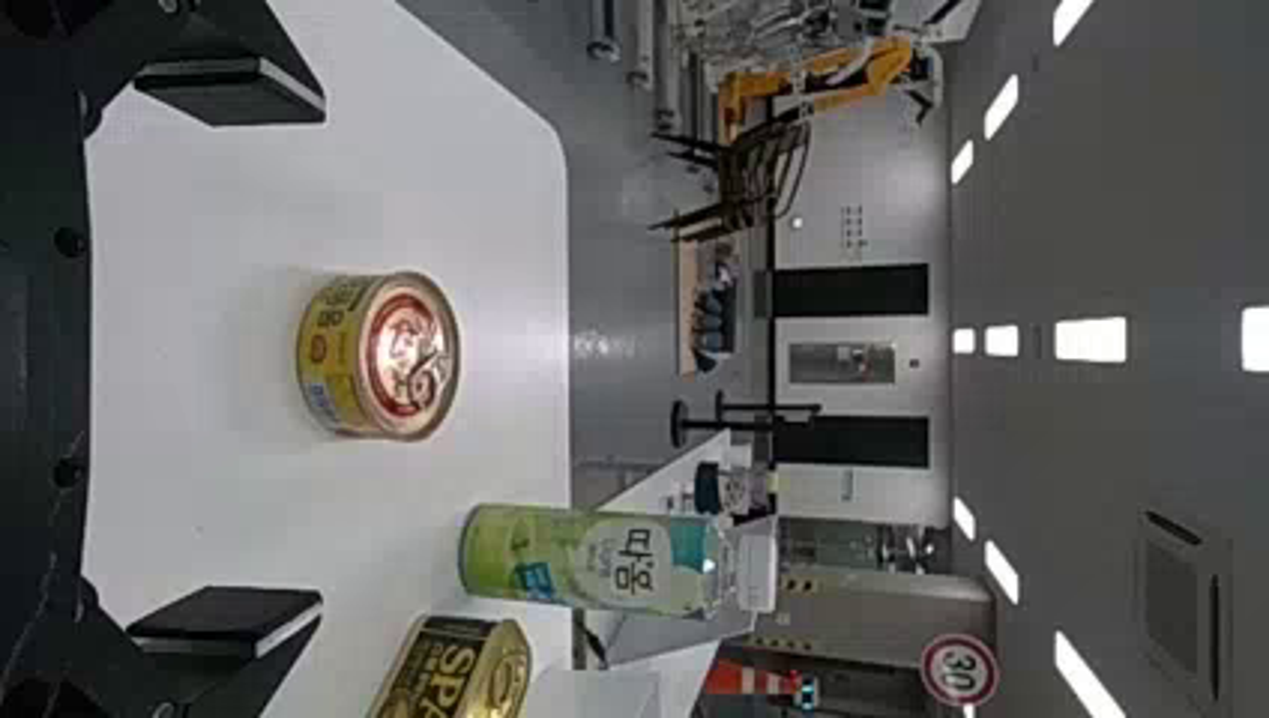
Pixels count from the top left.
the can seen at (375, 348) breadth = 7.7 cm
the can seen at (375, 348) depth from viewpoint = 27.1 cm
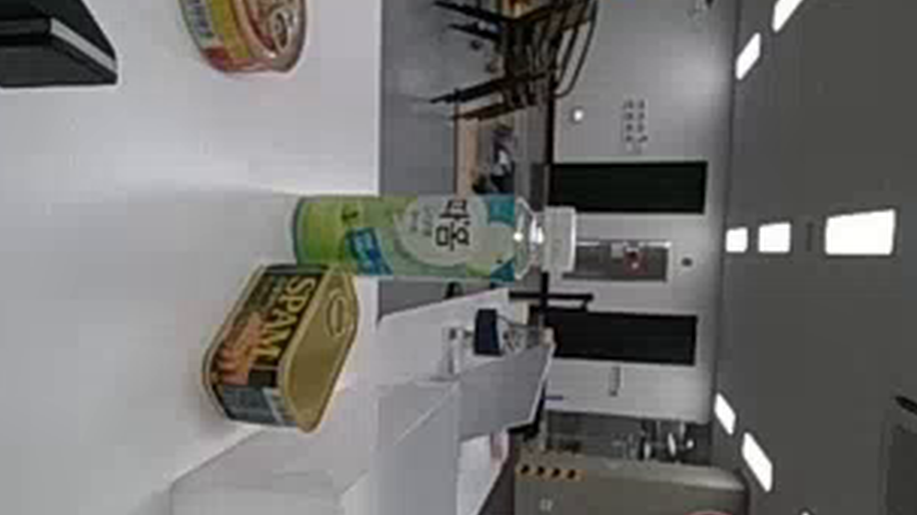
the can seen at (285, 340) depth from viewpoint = 34.1 cm
